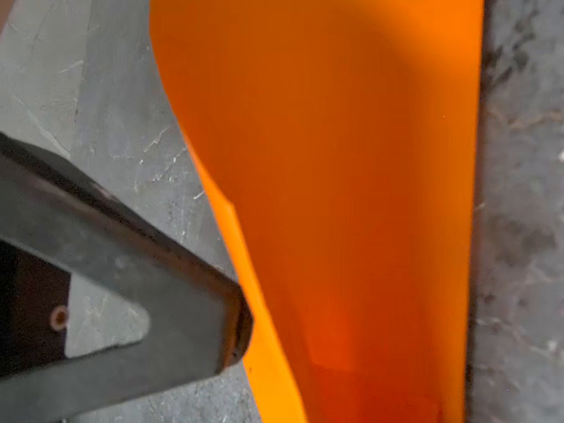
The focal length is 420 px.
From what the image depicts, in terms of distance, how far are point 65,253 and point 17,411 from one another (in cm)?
2.8

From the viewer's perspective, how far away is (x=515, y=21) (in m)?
0.08

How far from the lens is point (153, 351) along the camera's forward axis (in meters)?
0.08

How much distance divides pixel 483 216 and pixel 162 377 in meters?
0.07

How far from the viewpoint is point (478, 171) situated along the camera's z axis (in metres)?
0.08

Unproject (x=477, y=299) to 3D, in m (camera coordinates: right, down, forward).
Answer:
(0.037, 0.016, 0.075)

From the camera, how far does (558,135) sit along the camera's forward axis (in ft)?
0.22

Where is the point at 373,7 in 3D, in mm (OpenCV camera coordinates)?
(23, -45, 106)

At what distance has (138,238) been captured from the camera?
0.09m

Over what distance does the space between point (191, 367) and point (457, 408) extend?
0.05m

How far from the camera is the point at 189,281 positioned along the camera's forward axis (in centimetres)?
8.4

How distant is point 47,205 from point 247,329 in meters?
0.04

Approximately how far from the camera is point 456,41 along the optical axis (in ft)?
0.28

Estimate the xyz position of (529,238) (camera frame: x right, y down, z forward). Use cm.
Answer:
(4.4, 0.4, 6.8)

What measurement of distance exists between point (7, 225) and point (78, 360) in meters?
0.03

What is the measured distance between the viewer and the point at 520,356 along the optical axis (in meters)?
0.07

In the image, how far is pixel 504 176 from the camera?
0.07m

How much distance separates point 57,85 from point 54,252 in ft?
1.92
